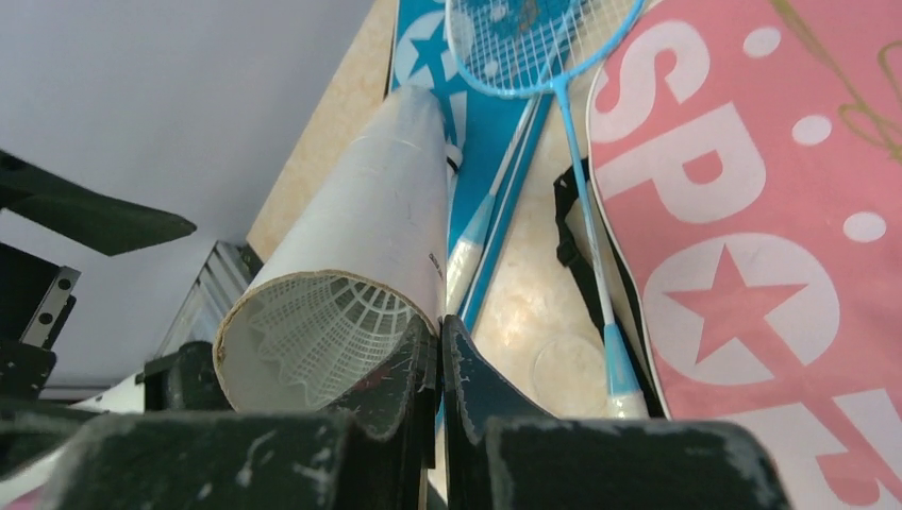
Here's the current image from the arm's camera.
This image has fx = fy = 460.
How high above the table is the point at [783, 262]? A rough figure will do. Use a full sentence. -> Relative to the table, the height of the point at [783, 262] is 3 cm.
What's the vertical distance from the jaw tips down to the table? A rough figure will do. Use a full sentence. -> The tool tip's height over the table is 23 cm.
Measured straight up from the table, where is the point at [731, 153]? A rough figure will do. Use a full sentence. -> Measured up from the table, the point at [731, 153] is at 3 cm.
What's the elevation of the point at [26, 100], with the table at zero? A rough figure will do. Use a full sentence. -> Relative to the table, the height of the point at [26, 100] is 27 cm.
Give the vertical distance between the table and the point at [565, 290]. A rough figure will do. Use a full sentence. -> Relative to the table, the height of the point at [565, 290] is 0 cm.
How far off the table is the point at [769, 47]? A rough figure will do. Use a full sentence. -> The point at [769, 47] is 3 cm above the table.
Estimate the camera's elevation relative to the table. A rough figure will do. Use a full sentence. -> The lens's height over the table is 35 cm.
